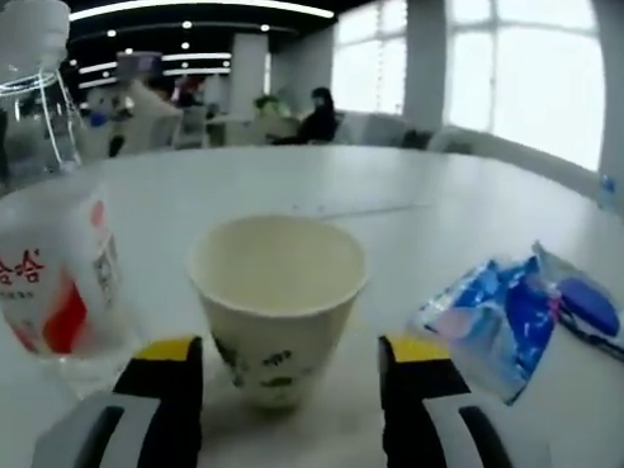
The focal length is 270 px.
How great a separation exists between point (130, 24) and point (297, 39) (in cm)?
344.1

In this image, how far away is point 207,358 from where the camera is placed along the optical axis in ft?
0.449

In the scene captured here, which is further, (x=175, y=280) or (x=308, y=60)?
(x=308, y=60)

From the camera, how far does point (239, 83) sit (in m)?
4.625

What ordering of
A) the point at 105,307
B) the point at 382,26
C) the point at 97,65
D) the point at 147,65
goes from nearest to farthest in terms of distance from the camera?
the point at 105,307 < the point at 147,65 < the point at 382,26 < the point at 97,65

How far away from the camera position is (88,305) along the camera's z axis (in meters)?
0.058

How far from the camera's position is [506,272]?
0.631ft

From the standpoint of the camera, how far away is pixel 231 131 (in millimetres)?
2647

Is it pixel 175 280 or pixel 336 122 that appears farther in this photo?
pixel 336 122

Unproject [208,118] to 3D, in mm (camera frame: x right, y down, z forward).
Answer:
(-1082, -1226, 2523)

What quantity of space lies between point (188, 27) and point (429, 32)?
4.037 meters

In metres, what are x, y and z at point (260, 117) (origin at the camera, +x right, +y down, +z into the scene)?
(-0.571, -1.335, 2.841)

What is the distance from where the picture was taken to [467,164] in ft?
3.260

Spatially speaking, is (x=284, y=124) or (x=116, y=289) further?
(x=284, y=124)

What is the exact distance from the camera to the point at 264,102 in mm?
2985

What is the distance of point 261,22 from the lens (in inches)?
153.13

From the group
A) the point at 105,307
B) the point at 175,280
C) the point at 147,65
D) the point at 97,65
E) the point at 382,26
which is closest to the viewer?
the point at 105,307

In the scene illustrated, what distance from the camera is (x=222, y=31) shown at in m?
4.184

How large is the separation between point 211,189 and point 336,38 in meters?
4.610

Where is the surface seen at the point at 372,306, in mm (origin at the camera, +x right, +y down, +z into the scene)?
(46, 54, 194)

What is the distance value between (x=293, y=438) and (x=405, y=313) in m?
0.122

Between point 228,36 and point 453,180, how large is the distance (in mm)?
5947

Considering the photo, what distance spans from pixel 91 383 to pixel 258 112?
341.7cm
